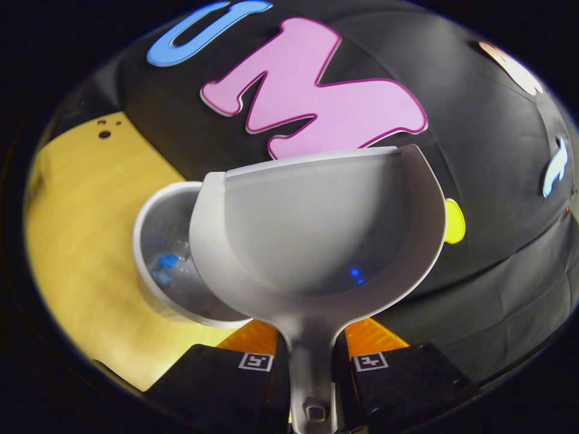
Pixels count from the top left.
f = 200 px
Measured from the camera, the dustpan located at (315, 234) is 16 centimeters away.
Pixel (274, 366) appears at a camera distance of 6 centimeters.
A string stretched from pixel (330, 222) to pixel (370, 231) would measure 3 centimeters.
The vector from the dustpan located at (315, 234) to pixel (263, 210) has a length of 5 centimeters.
